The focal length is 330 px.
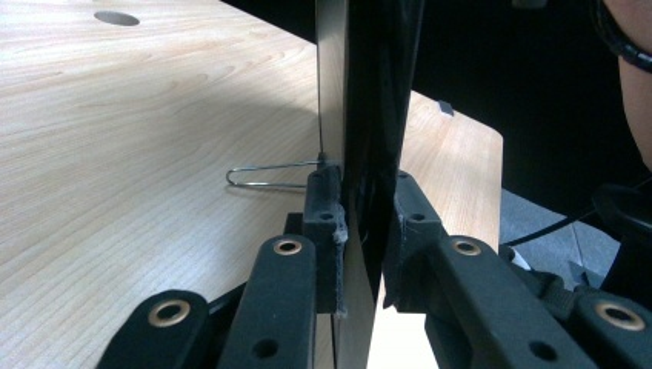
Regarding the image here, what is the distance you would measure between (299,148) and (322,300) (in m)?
0.245

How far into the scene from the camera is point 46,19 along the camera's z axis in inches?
14.55

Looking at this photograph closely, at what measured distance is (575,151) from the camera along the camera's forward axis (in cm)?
111.2

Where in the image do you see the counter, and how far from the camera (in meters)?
[116,154], 0.241 meters

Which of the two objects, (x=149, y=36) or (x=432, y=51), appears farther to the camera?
(x=432, y=51)

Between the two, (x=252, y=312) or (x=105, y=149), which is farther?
(x=105, y=149)

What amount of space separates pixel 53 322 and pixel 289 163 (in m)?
0.190

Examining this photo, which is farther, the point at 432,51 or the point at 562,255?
the point at 562,255

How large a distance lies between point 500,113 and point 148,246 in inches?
47.27

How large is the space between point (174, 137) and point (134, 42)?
197mm

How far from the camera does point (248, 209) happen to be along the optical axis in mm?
238

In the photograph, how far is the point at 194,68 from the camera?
15.11 inches

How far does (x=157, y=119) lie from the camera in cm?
28.8

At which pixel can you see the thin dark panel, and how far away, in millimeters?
[369, 116], 71 millimeters

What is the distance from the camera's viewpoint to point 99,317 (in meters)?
0.156

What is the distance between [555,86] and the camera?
1026 millimetres

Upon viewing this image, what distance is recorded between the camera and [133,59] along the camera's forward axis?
1.172 ft

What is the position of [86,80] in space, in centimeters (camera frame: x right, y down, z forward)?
(-21.7, -9.5, 30.1)

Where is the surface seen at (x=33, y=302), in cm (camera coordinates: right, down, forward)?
(-13.5, 5.4, 15.3)
